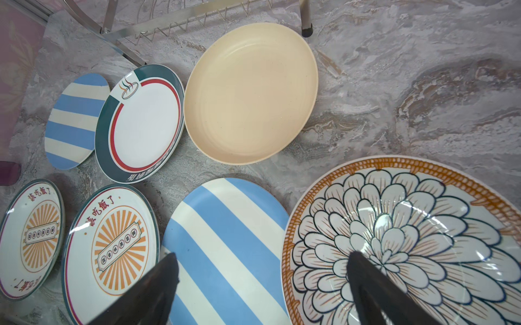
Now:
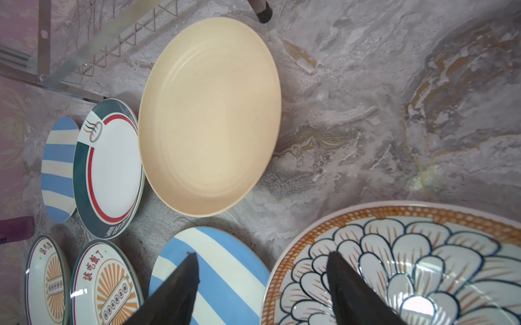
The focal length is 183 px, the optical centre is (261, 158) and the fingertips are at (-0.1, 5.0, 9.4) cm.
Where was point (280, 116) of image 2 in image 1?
[314, 101]
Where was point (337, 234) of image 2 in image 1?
[347, 181]
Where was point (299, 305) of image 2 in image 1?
[310, 235]
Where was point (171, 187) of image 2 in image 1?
[206, 143]
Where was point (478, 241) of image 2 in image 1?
[434, 186]
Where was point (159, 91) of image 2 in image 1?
[209, 67]
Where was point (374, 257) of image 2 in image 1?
[368, 203]
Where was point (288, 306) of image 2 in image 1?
[303, 233]
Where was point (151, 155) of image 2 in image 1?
[191, 116]
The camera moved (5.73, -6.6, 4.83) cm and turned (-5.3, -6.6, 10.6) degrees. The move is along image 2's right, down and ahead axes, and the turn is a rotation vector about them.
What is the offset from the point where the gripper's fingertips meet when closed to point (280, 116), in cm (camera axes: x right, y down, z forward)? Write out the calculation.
Match in image 1: (314, 101)
Lens distortion: small
Corrected for the turn = (314, 101) rotated by (5.3, 6.6, -10.6) degrees = (326, 68)
Shift in y = 68 - 116 = -48 px
Pixels from centre = 68 - 158 = -90 px
Depth = (focal length * move down - pixels from centre * move ahead) / shift = (183 * (-6.6) - (-90) * 4.83) / (-48) = (-1207.8 - (-434.7)) / (-48) = -773.1 / (-48) = 16.1 cm
Right of the camera ~ 1.7 cm
Down from the camera ~ -3.4 cm
Offset = (right, down, depth) - fingertips = (1.7, -3.4, 16.1) - (-0.1, 5.0, 9.4) = (1.8, -8.4, 6.7) cm
If I closed now, would that point be between the fingertips? no
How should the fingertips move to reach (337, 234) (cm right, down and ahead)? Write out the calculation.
Match in image 1: (347, 181)
Lens distortion: small
Corrected for the turn = (347, 181) rotated by (5.3, 6.6, -10.6) degrees = (375, 146)
Shift in y = 146 - 234 = -88 px
Pixels from centre = 146 - 158 = -12 px
Depth = (focal length * move down - pixels from centre * move ahead) / shift = (183 * (-6.6) - (-12) * 4.83) / (-88) = (-1207.8 - (-57.96)) / (-88) = -1149.84 / (-88) = 13.1 cm
Right of the camera ~ 5.4 cm
Down from the camera ~ 5.1 cm
Offset = (right, down, depth) - fingertips = (5.4, 5.1, 13.1) - (-0.1, 5.0, 9.4) = (5.5, 0.1, 3.7) cm
If I closed now, would that point be between the fingertips? no
